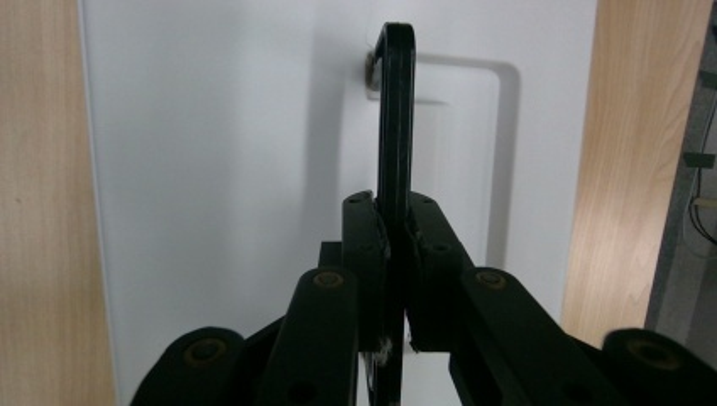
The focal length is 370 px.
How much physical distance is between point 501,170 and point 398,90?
0.234 metres

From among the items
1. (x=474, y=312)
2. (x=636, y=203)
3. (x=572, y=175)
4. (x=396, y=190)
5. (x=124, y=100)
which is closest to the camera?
(x=474, y=312)

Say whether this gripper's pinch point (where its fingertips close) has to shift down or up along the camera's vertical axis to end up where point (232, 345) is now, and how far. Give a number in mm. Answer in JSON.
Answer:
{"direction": "down", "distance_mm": 16}

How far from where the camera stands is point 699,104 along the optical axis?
3.716 ft

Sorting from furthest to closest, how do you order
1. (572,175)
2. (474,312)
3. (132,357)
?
(572,175)
(132,357)
(474,312)

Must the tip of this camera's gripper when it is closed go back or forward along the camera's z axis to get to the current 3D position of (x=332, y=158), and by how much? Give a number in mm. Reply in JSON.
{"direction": "forward", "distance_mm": 150}

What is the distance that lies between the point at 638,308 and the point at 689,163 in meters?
1.130

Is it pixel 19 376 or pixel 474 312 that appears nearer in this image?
pixel 474 312

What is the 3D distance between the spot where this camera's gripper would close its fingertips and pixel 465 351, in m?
0.048

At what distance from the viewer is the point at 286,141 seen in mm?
255

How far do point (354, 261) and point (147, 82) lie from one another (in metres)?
0.219

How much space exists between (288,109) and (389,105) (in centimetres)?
17.4

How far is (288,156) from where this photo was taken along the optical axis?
0.257 meters

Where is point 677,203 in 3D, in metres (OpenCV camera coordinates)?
(1.030, 0.004, 1.175)

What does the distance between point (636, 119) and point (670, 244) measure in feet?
3.866

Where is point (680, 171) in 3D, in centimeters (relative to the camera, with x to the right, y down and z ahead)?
(102.4, -9.8, 115.7)

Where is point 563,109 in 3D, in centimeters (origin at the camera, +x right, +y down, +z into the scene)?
(17.2, -7.8, 30.5)

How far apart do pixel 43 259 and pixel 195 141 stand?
0.399ft

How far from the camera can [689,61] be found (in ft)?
1.091

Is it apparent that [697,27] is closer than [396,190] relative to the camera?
No

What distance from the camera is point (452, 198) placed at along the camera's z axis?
29.2 cm

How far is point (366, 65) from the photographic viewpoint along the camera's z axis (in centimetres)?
25.5

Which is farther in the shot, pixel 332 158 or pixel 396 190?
pixel 332 158

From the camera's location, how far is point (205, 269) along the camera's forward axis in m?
0.258

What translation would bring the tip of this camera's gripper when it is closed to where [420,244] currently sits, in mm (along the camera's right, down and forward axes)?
(5, 3, -29)

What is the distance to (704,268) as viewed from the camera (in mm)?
1249

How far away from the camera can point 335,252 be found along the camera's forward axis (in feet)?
0.307
